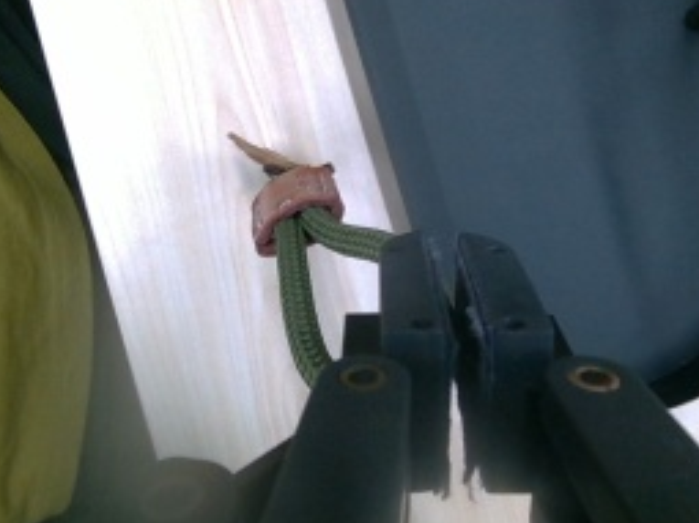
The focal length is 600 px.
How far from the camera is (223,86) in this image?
0.263 m

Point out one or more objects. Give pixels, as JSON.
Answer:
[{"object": "green braided cord", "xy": [297, 291]}]

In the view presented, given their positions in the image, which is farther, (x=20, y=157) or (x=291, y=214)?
(x=20, y=157)

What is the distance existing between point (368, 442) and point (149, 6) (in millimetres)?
255

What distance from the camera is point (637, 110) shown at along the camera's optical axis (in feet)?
0.811

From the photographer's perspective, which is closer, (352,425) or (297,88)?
(352,425)

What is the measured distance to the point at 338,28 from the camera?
256mm

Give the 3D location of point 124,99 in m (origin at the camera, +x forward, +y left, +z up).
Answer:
(0.267, 0.098, 0.071)

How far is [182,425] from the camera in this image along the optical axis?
0.279 m

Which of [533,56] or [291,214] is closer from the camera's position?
[291,214]

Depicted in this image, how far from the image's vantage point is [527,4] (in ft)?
0.812

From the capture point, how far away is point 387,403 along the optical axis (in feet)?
0.219

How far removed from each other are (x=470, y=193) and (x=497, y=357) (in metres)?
0.190

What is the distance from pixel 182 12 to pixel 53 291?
0.169 meters

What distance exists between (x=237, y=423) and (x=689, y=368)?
0.202 meters

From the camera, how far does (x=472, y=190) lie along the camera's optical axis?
25.7 centimetres

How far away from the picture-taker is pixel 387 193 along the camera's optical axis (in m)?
0.261

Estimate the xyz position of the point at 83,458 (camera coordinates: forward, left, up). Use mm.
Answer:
(358, 153, -114)
